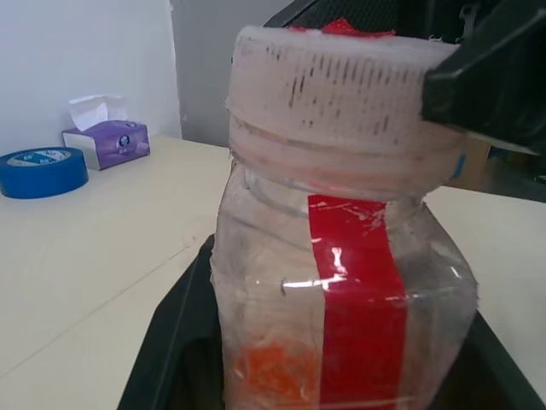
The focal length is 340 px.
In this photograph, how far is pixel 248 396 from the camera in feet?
0.199

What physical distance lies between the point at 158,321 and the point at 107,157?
60.4 cm

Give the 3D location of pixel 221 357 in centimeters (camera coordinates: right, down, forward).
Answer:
(-0.9, 2.7, 6.1)

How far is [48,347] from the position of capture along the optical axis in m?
0.247

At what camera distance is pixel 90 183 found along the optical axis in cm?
53.5

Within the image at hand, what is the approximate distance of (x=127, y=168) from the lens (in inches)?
23.63

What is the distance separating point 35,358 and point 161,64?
68.7 centimetres

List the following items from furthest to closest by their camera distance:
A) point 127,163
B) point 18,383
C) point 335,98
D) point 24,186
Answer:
point 127,163 > point 24,186 > point 18,383 > point 335,98

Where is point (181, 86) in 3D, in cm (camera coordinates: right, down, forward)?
(-22.4, -29.0, 81.7)

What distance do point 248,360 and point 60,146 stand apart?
0.682 m

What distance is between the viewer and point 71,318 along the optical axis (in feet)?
0.897

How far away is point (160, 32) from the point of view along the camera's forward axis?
74.2 centimetres

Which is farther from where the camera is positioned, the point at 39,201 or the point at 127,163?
the point at 127,163

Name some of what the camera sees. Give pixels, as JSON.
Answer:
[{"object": "little orange drink", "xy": [277, 368]}]

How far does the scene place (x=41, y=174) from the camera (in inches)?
18.71

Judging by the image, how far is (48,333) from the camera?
0.259m

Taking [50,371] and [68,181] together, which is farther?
[68,181]

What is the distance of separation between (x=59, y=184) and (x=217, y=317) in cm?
53.1
